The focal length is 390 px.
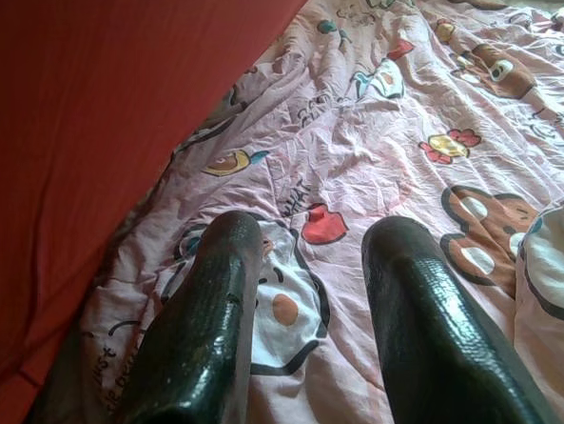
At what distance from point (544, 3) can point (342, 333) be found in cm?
122.6

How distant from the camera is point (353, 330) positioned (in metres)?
0.333

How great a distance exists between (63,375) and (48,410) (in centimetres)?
3.5

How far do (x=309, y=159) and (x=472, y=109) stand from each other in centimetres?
30.5

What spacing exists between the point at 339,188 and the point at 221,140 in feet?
0.594

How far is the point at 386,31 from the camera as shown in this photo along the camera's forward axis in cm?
80.6

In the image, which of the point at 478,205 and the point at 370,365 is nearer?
the point at 370,365

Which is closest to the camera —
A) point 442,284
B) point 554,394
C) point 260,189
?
point 442,284

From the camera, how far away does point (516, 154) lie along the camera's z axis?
1.735 feet

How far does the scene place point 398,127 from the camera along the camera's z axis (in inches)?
22.13

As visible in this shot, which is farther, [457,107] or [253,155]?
[457,107]

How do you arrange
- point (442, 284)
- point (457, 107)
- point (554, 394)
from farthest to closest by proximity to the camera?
point (457, 107) → point (554, 394) → point (442, 284)

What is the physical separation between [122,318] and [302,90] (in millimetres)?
418

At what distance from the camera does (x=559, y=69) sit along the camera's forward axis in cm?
73.4

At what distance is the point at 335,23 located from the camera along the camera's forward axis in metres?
0.805

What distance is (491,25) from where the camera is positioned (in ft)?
2.879

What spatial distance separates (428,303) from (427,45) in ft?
2.631

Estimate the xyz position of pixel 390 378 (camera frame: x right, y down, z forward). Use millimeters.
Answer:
(21, 33, 75)

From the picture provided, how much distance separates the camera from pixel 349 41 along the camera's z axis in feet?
2.513

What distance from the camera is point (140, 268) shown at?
38.4 centimetres

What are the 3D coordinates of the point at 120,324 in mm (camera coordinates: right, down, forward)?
(-146, 101, 347)

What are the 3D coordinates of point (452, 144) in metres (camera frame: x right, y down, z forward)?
(0.242, -0.096, 0.544)

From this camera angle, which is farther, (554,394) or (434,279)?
(554,394)
